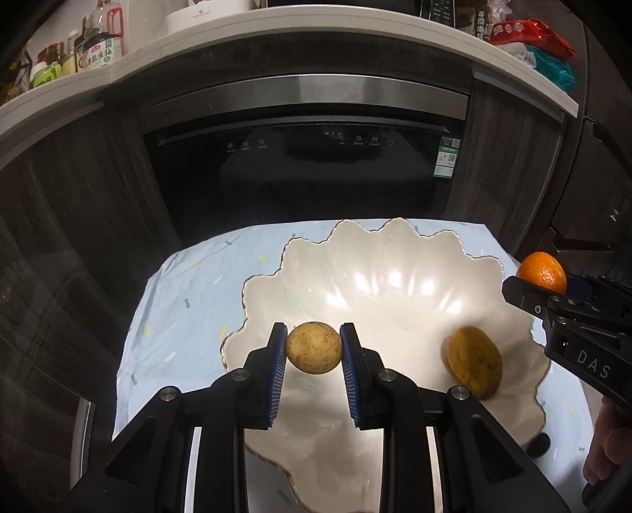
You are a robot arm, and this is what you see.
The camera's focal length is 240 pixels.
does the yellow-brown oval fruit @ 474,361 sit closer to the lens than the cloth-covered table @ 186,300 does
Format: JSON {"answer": true}
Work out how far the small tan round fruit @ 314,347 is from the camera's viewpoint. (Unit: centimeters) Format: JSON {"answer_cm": 10.1}
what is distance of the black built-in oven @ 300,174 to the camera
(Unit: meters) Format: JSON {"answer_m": 0.404}
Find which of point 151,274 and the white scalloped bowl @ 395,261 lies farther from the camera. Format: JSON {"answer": "point 151,274"}
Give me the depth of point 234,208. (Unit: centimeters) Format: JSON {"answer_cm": 44.9}
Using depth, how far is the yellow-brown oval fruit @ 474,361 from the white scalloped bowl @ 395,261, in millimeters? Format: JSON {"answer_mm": 138}
